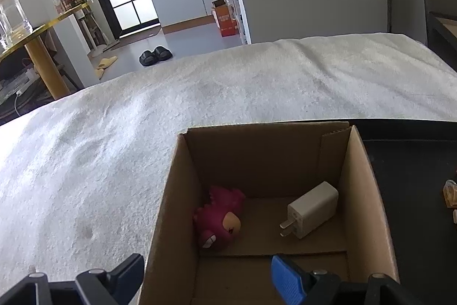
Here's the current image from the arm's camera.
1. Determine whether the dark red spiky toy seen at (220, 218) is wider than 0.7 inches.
yes
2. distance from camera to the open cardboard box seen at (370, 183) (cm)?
16.5 centimetres
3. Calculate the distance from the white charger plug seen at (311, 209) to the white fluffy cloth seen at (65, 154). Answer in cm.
46.5 centimetres
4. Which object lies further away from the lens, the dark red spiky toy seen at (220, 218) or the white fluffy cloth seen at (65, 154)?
the white fluffy cloth
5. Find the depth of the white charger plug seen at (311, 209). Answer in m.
0.224 metres
